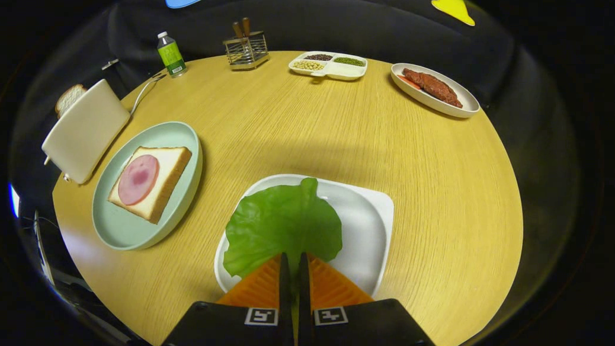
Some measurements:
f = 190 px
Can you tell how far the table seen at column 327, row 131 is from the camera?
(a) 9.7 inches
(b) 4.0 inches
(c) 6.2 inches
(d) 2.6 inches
a

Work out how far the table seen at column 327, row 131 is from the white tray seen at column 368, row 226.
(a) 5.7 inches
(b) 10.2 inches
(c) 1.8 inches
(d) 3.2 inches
a

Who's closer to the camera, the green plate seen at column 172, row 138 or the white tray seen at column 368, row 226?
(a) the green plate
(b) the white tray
b

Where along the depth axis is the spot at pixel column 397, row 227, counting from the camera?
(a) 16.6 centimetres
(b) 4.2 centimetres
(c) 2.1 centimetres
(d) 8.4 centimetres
a

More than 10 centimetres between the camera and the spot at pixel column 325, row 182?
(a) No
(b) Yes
b

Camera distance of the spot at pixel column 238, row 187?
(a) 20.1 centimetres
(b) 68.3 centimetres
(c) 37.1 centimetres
a

